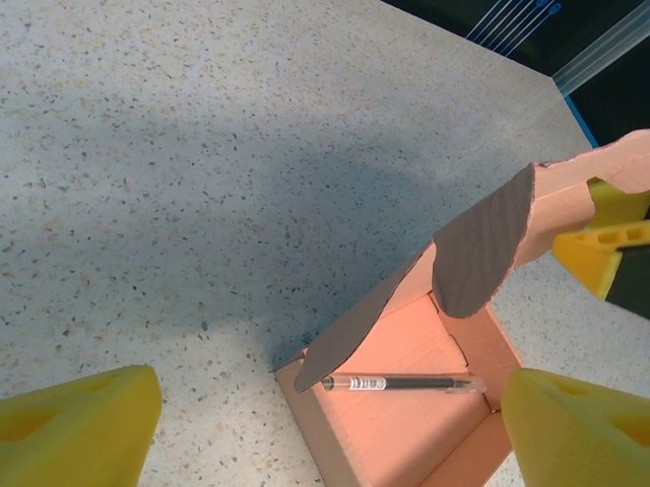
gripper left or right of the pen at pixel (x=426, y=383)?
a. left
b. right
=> a
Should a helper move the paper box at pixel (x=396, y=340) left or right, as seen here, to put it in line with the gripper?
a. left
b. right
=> a
